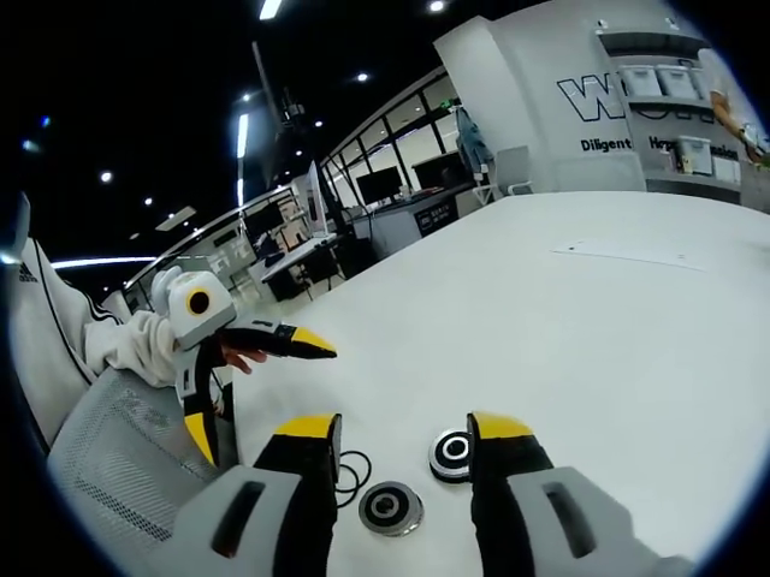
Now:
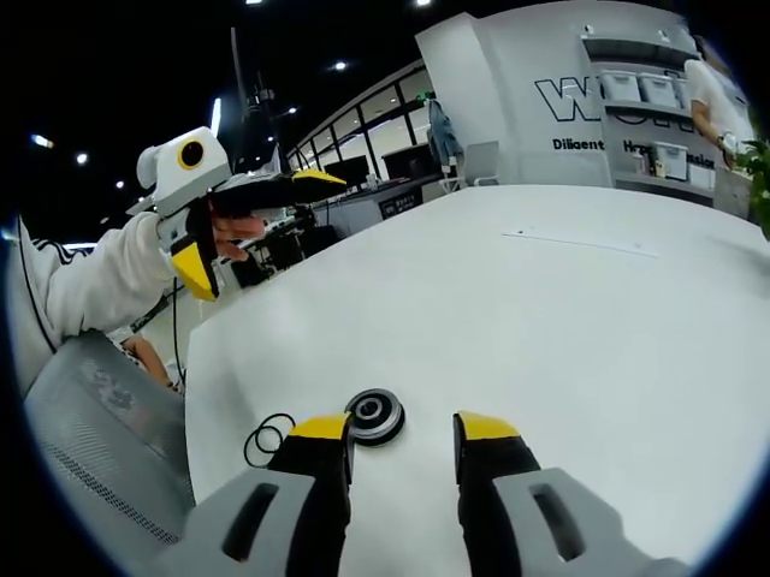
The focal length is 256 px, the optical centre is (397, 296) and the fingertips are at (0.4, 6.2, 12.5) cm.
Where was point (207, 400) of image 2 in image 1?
[253, 427]
